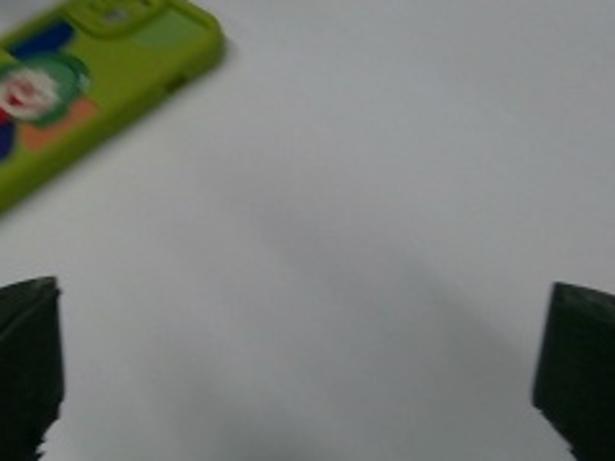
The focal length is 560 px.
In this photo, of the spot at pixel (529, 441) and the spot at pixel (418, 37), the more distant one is the spot at pixel (418, 37).
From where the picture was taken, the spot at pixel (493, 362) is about 0.162 m away.
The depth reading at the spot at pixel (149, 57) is 0.221 m.
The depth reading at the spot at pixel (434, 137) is 0.212 m.
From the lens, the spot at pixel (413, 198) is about 0.196 m away.
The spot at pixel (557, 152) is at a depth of 0.208 m.
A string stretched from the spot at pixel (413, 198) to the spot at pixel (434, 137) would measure 0.030 m.
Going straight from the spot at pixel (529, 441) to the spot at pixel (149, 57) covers 0.187 m.
